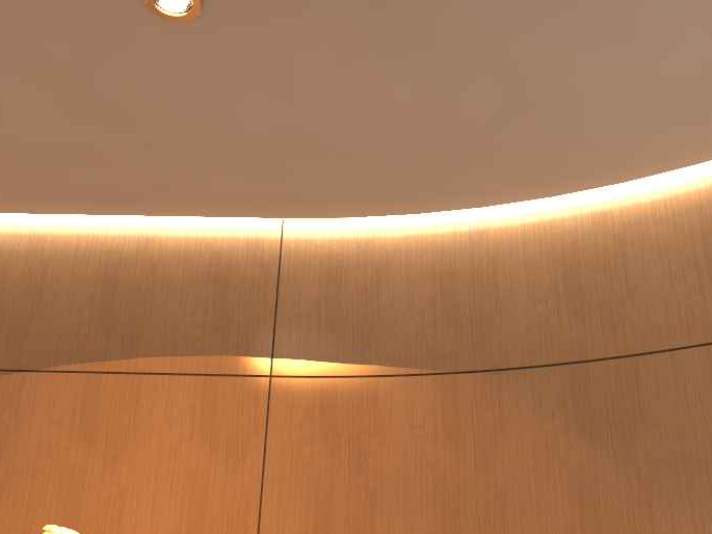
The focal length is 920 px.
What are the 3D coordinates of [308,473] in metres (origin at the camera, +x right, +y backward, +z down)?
(-0.19, -3.72, 0.83)

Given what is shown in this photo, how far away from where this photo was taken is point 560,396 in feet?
11.8

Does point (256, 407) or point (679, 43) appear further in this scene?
point (256, 407)

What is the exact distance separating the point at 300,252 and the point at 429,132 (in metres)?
0.96

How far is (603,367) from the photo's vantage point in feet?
11.8

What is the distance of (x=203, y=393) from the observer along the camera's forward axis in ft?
12.8

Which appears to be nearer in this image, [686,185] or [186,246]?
[686,185]

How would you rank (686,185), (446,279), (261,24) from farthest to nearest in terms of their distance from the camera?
(446,279) > (686,185) > (261,24)

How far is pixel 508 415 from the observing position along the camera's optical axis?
365 centimetres

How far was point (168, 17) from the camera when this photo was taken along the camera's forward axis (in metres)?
2.94

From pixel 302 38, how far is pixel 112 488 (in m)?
1.95

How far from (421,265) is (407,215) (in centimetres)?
26

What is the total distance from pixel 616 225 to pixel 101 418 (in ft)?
7.50

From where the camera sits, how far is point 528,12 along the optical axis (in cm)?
289

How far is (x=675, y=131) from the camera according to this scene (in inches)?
135

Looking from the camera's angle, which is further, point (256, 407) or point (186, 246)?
point (186, 246)

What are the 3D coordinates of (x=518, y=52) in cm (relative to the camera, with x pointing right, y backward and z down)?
(54, -306, -71)

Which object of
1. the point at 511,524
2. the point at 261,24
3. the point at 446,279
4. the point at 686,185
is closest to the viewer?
the point at 261,24

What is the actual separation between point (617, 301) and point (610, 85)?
92 centimetres

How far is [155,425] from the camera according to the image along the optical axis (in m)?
3.83

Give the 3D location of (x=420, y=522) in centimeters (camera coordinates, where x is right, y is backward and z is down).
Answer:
(25, -357, 99)

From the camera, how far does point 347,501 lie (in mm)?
3652

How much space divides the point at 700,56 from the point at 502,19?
2.27 feet
